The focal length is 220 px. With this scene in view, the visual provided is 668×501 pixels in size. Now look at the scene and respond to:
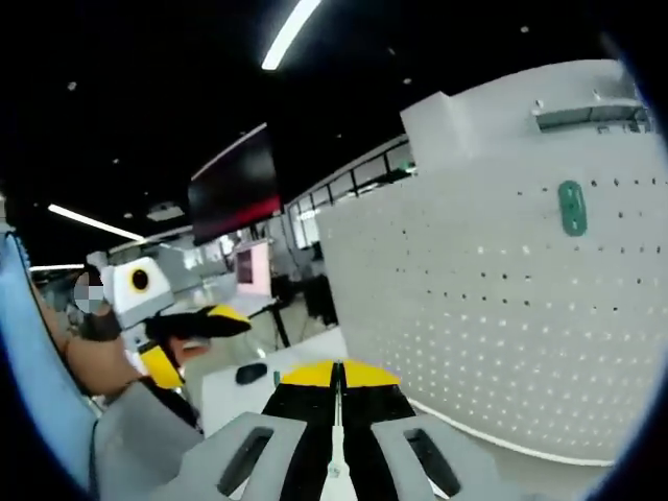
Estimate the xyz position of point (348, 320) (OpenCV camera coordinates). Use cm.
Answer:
(2.2, 13.2, 46.0)

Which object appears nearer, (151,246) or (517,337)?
(517,337)

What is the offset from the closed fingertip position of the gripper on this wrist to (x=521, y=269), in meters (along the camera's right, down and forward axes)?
(0.156, -0.046, 0.023)

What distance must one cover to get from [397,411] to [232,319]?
15.6 cm

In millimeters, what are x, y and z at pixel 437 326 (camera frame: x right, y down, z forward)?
(129, 86, 256)

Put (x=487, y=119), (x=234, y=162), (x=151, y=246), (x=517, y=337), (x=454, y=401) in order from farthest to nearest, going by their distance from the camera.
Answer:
(x=151, y=246) → (x=487, y=119) → (x=234, y=162) → (x=454, y=401) → (x=517, y=337)

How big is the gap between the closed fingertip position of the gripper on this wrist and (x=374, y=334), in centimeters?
27.8

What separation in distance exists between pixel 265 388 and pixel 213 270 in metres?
5.080

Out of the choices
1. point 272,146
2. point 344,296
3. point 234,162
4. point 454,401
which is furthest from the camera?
point 234,162

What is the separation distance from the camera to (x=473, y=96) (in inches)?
67.89

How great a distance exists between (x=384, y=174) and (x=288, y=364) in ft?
12.758

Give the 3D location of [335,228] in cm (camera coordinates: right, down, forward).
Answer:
(-0.4, -5.9, 41.1)

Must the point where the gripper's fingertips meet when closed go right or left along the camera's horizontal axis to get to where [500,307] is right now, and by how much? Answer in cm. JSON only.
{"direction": "right", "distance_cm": 15.3}

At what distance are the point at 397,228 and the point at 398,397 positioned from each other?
0.777 ft

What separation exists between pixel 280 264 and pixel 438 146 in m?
3.706

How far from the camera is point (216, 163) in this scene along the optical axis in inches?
30.34

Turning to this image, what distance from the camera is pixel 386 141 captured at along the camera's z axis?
344.3cm

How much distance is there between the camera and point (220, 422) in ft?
1.056

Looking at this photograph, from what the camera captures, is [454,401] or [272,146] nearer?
[454,401]

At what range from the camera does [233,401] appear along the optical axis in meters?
0.398

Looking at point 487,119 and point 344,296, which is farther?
point 487,119

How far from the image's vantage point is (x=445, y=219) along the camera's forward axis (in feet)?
0.706

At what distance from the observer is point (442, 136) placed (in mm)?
2122

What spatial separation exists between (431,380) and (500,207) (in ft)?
0.860

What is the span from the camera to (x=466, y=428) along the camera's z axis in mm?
219

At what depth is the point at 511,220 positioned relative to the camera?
15.0 cm

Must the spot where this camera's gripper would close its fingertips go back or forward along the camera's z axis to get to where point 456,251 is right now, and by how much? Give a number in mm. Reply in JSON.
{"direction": "forward", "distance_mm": 84}
